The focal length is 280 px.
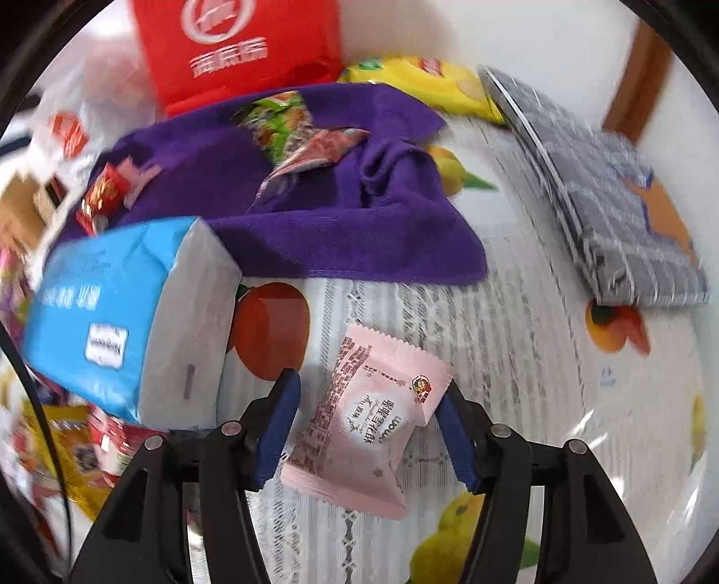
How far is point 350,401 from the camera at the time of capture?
99mm

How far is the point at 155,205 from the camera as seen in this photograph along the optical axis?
18.0cm

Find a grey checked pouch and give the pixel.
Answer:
(606, 202)

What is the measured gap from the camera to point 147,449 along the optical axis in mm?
55

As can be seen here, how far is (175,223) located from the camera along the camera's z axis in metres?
0.093

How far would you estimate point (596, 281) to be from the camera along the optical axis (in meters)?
0.125

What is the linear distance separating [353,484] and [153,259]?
0.116 m

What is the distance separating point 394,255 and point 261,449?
0.339 feet

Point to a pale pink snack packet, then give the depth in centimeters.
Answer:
(372, 418), 9.5 centimeters

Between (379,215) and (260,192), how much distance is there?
2.81 inches

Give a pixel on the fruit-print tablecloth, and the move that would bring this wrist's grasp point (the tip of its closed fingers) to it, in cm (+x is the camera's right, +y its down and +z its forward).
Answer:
(516, 337), offset (7.8, -2.0, 0.0)

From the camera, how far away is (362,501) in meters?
0.087

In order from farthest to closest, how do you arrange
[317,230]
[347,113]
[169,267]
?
[347,113] > [317,230] > [169,267]

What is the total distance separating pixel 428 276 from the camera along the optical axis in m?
0.142

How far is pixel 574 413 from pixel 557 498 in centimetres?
8.2

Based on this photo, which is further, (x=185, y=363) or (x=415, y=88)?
(x=415, y=88)

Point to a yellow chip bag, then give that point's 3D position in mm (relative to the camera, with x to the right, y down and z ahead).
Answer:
[427, 76], at (69, -256, 224)

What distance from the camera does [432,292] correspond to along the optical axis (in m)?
0.143

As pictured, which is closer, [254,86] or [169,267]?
[169,267]

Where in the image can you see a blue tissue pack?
[104, 292]

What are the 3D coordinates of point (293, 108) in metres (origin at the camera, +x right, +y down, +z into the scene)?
(-0.052, -0.143, 0.158)

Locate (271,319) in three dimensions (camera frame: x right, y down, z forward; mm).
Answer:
(-48, 7, 137)
